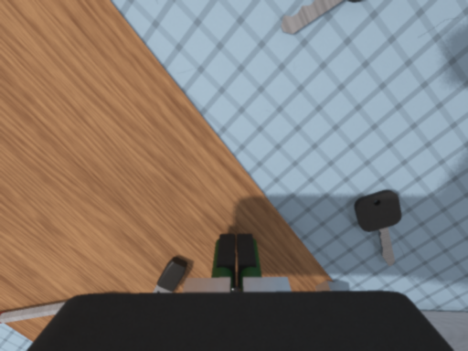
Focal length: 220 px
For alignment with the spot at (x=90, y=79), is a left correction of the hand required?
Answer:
Yes.
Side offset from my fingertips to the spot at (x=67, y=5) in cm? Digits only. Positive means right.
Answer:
-8.0
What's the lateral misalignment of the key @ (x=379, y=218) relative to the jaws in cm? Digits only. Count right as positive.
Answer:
8.8
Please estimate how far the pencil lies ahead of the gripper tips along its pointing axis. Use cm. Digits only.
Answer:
0.8
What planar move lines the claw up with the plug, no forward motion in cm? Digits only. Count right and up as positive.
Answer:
-4.4, -2.7
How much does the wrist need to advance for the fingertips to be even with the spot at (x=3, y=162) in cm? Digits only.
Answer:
1.1
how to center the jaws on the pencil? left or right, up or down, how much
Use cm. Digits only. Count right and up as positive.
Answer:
-16.0, -7.0
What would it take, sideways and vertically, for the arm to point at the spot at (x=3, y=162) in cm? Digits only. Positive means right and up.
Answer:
-14.2, 5.1
